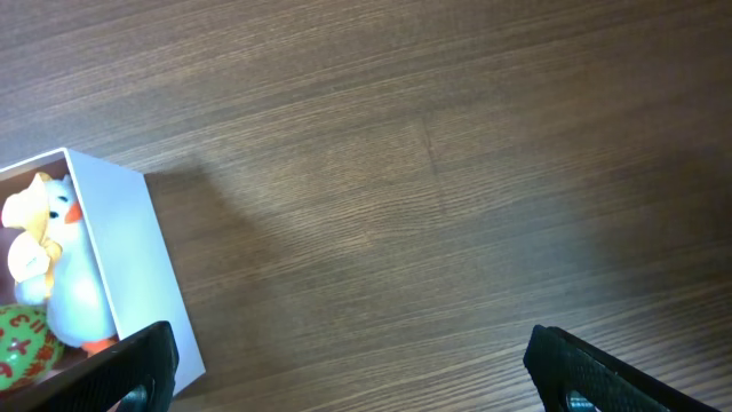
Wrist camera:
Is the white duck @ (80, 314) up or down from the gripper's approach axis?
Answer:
Down
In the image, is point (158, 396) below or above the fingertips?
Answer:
Below
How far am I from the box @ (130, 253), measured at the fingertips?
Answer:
256 mm
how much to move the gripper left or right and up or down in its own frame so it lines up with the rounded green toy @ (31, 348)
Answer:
Left by 254 mm and down by 145 mm
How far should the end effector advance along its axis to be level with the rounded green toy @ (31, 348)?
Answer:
136 mm
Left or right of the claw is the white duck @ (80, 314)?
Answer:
Left
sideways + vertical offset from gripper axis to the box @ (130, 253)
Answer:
Left by 177 mm and down by 79 mm
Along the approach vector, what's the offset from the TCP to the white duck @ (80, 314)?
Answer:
129 mm
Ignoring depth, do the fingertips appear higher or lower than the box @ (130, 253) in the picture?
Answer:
Lower
